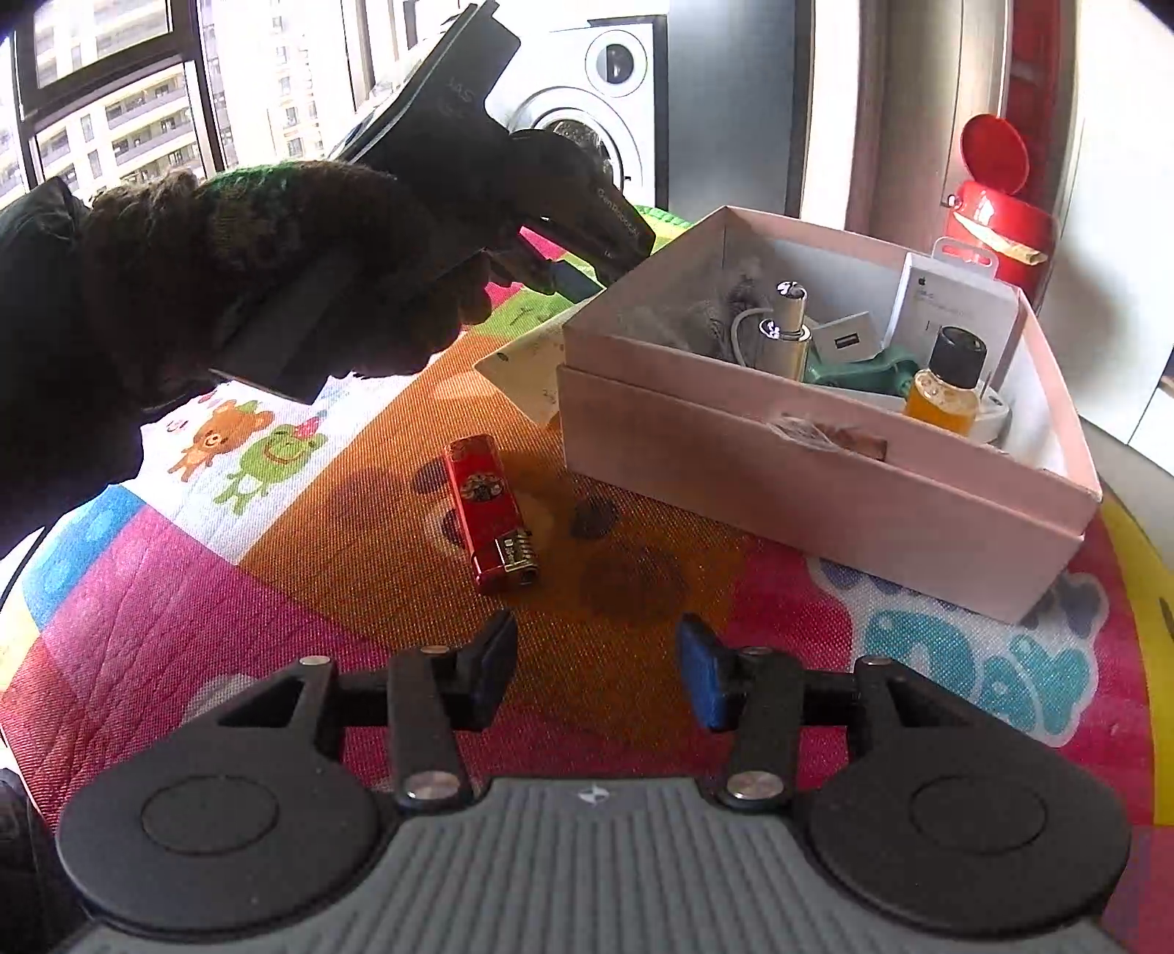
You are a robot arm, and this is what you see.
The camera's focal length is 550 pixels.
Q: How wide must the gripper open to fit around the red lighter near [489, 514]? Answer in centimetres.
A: 2.4 centimetres
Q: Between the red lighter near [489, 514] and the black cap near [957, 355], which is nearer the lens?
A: The nearer one is the black cap.
